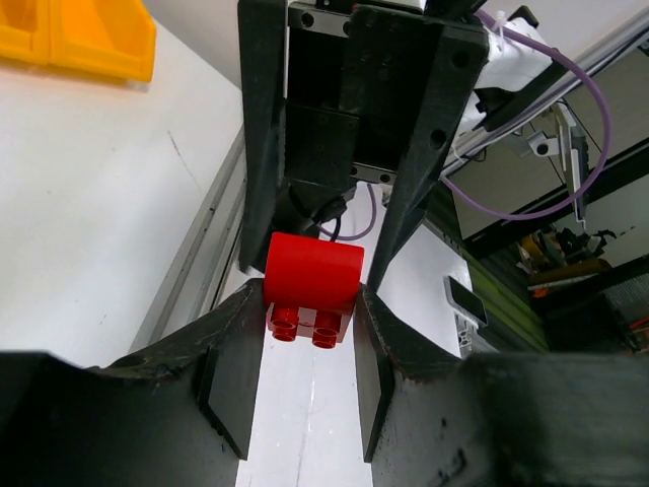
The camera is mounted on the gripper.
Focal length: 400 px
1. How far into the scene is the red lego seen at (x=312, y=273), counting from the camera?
134mm.
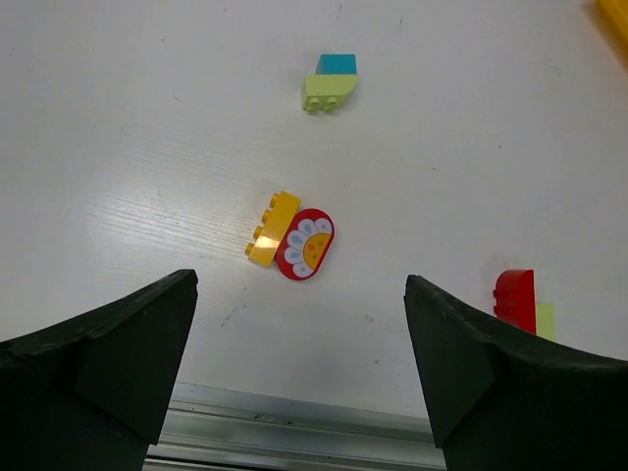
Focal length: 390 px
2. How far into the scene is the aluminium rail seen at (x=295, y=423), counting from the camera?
347mm.
